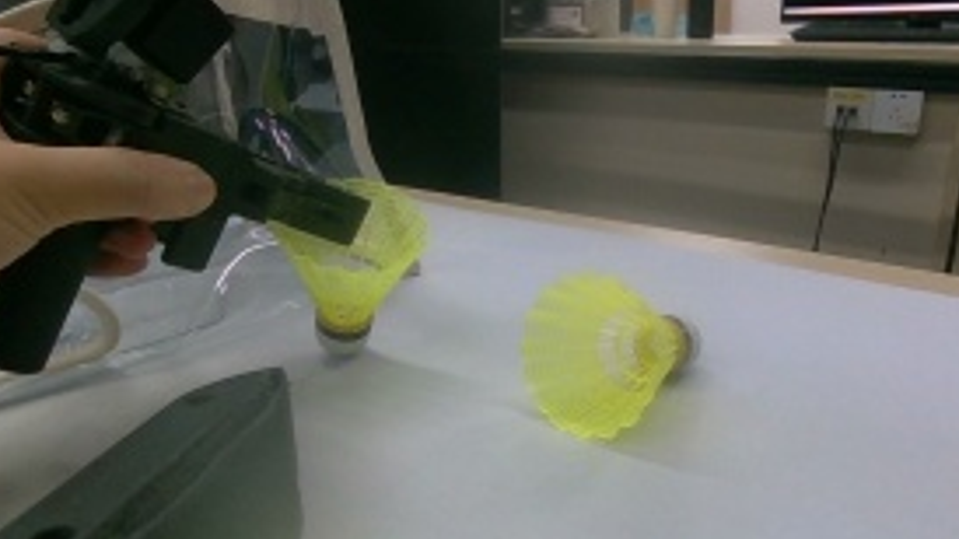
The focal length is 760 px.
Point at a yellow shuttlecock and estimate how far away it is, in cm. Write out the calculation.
Position in the image: (355, 278)
Endpoints: (302, 284), (426, 226)
Span in the image = sqrt((426 - 302)^2 + (284 - 226)^2) = 137 px
Actual span: about 5.9 cm
Depth = focal length * actual span / span in the image = 760 * 5.9 / 137 = 32.7 cm
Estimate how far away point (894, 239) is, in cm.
150.7
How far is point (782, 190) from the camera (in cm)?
158.1
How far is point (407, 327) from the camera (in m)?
0.401
